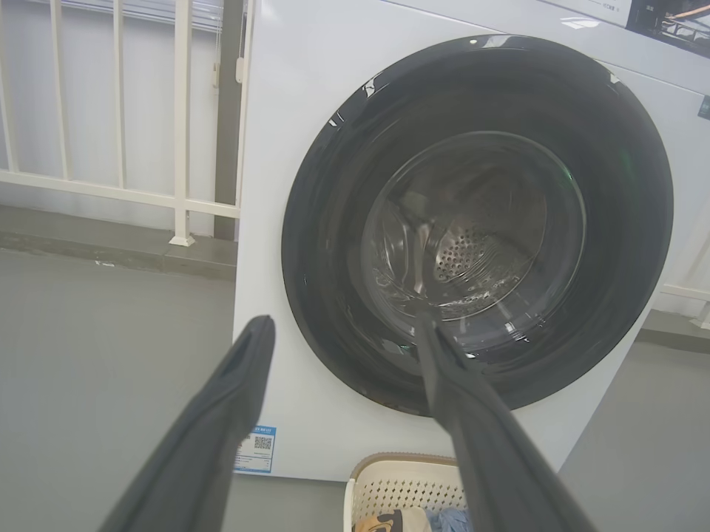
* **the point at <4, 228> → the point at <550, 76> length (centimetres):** 166.4
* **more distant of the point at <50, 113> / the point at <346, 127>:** point at <50, 113>
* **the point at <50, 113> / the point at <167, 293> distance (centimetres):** 73.3
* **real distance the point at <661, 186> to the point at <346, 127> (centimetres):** 37.3
